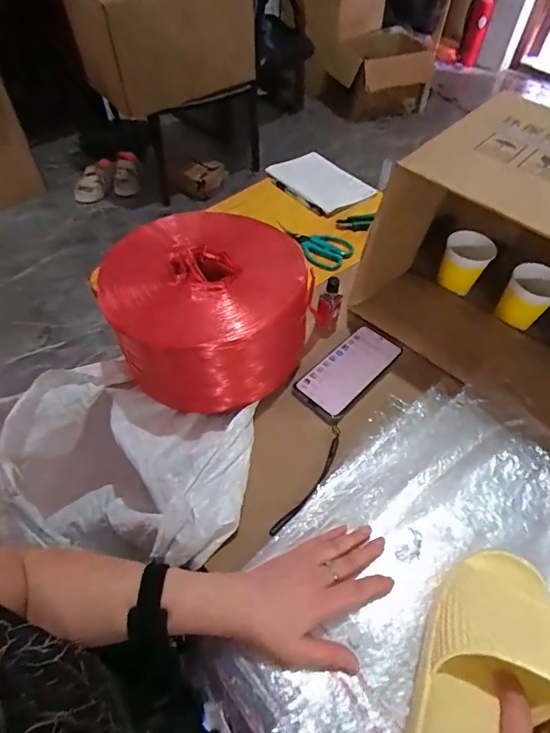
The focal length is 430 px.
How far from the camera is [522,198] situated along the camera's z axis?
18.09 inches

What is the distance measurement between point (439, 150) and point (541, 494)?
419mm

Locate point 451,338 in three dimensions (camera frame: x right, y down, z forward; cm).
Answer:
(30.1, -4.9, 74.2)

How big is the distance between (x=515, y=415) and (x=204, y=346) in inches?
16.09

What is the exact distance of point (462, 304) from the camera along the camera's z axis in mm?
717

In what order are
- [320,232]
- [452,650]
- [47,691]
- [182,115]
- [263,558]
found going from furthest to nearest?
[182,115]
[320,232]
[263,558]
[452,650]
[47,691]

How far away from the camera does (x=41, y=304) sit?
5.407 ft

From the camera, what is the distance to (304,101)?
2332 mm

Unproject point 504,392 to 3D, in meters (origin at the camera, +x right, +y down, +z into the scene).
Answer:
(0.307, 0.035, 0.581)

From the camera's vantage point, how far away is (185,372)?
510 mm

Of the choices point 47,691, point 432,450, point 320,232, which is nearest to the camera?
point 47,691

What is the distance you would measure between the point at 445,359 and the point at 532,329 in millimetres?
137

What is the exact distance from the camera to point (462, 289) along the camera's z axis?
700 mm

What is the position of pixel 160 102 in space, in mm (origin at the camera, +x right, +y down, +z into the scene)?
(-398, -921, 1516)

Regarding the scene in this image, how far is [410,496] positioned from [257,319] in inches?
10.61

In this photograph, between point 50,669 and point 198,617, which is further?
point 198,617

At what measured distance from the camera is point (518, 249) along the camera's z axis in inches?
25.25

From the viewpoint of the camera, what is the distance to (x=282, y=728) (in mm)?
382

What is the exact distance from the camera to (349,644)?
422 millimetres

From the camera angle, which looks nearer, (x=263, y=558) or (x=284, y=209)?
(x=263, y=558)

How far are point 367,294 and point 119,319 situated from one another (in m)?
0.362

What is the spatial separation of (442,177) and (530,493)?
14.90 inches

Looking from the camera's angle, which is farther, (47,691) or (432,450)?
(432,450)
